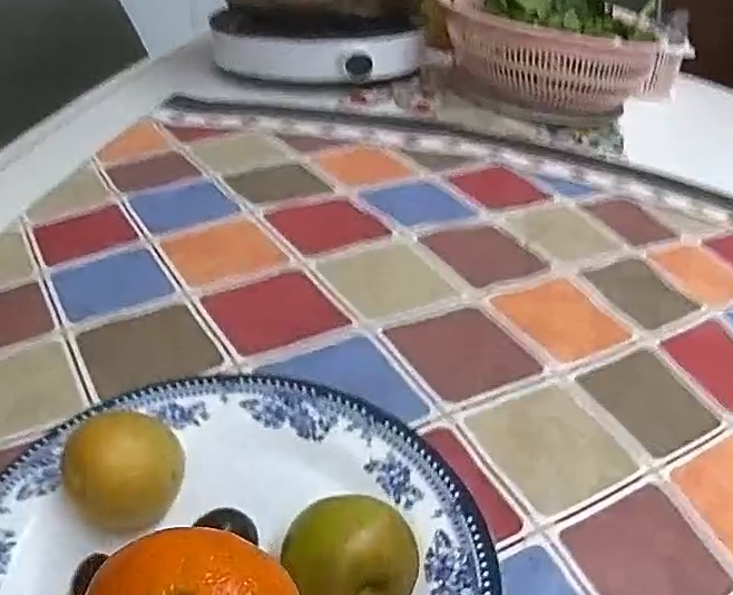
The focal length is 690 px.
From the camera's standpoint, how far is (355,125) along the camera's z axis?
63.6 cm

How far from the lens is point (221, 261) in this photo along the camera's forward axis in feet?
1.424

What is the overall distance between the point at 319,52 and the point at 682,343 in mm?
453

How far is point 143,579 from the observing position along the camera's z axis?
0.099 metres

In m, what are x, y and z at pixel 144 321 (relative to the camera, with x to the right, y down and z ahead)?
(-0.126, 0.012, 0.379)

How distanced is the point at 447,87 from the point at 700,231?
0.335 m

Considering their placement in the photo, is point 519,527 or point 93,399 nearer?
point 519,527

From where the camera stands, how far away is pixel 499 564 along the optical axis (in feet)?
0.865

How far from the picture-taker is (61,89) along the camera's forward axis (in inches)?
32.86

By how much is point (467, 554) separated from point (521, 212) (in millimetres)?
317

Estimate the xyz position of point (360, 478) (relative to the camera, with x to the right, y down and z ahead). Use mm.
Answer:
(-2, 76, 286)

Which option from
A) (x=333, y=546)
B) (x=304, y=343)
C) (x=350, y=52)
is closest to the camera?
(x=333, y=546)

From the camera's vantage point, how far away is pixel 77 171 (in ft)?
1.804

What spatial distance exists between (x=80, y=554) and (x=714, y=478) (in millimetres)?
305

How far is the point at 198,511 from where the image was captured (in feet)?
0.880

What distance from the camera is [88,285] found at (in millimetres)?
408

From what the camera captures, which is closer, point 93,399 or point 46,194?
point 93,399

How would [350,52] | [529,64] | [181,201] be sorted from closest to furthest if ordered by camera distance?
[181,201]
[529,64]
[350,52]

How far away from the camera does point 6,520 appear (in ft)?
0.809

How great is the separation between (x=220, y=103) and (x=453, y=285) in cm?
37.8

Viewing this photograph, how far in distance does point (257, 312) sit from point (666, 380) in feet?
0.785

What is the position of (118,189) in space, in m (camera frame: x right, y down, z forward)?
(-0.191, -0.090, 0.518)

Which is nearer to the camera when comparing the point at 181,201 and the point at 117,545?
the point at 117,545
